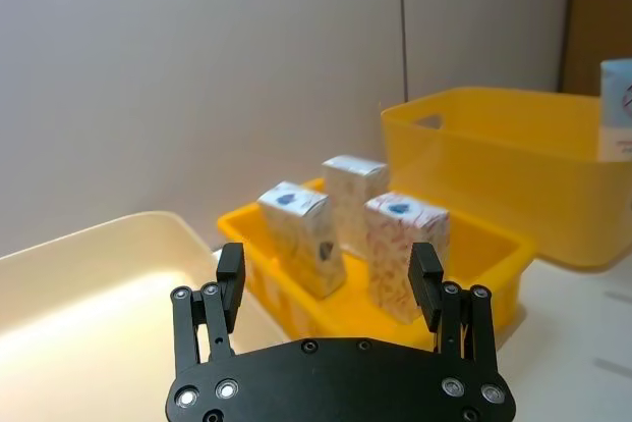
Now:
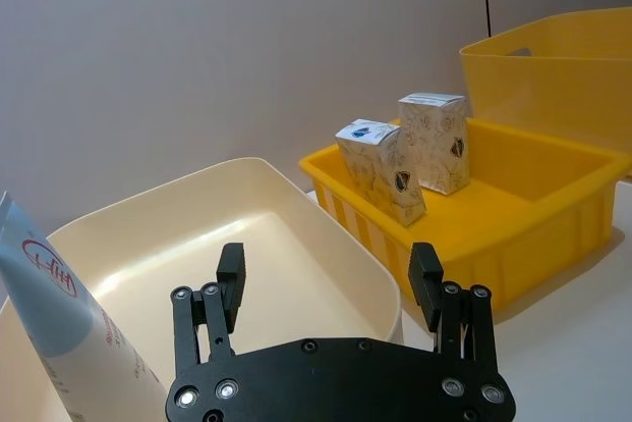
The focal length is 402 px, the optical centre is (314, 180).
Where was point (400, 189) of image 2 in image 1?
[323, 259]
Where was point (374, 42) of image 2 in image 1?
[299, 98]
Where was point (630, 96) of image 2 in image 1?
[530, 180]
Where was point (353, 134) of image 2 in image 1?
[278, 200]
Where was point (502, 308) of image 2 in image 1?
hidden
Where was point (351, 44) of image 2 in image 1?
[277, 98]
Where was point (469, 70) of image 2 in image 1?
[389, 134]
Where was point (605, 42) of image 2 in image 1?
[502, 118]
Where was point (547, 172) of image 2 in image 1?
[461, 247]
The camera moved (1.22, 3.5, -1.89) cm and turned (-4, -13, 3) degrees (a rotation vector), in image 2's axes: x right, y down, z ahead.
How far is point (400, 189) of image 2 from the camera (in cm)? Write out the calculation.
In image 1: (323, 259)
Lens distortion: small
Corrected for the turn = (323, 259) rotated by (4, 13, -3) degrees = (419, 229)
Disparity in y = 229 − 189 = 40 px
Pixels from centre = 229 − 180 = 49 px
Depth = (focal length × move down − pixels from centre × move ahead) / disparity = (402 × 3.5 − 49 × (-1.89)) / 40 = (1407 − (-92.61)) / 40 = 1499.61 / 40 = 37.5 cm
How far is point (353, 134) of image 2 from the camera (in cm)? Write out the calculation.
In image 1: (278, 200)
Lens distortion: small
Corrected for the turn = (278, 200) rotated by (4, 13, -3) degrees = (370, 171)
Disparity in y = 171 − 134 = 37 px
Pixels from centre = 171 − 180 = -9 px
Depth = (focal length × move down − pixels from centre × move ahead) / disparity = (402 × 3.5 − (-9) × (-1.89)) / 37 = (1407 − 17.01) / 37 = 1389.99 / 37 = 37.6 cm
